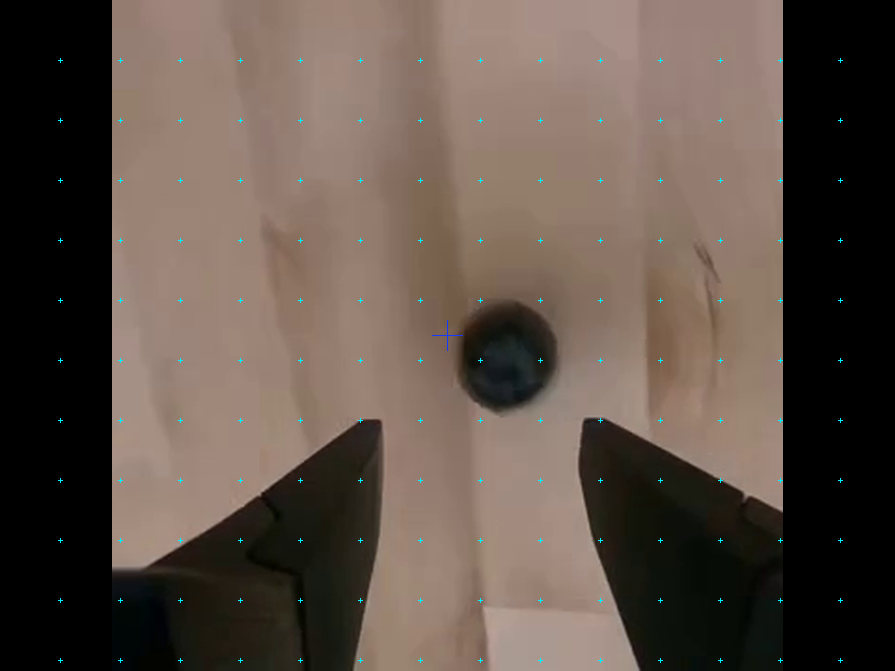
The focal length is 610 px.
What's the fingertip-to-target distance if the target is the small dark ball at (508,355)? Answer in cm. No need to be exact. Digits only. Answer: 3
